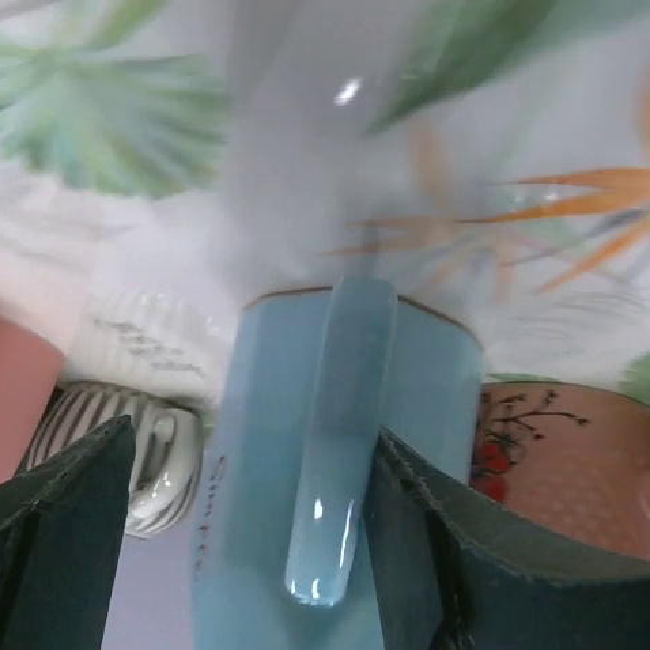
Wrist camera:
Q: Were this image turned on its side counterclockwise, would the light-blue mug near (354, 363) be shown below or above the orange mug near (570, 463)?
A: Below.
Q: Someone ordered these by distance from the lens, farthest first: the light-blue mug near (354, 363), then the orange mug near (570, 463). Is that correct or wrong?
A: Wrong.
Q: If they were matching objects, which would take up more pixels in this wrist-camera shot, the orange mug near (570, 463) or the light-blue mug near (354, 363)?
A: The light-blue mug.
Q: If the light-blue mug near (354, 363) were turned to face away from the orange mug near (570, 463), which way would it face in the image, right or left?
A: Left.
